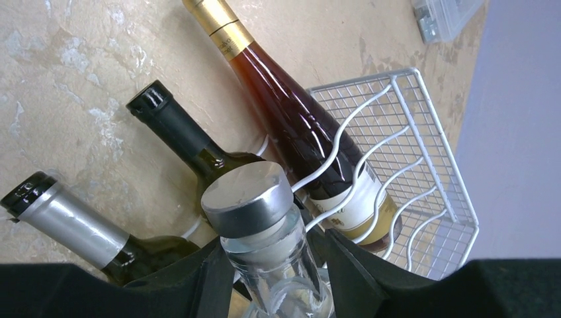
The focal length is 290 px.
**how wide the silver cap at (248, 199) is? Give it in meters.**
0.033

**What distance is the green bottle at (42, 205) from the camera at? Give it in meters.**
0.169

**Tell me how far it is between the silver cap at (248, 199) and the green bottle at (42, 205). Give it in meters.**
0.150

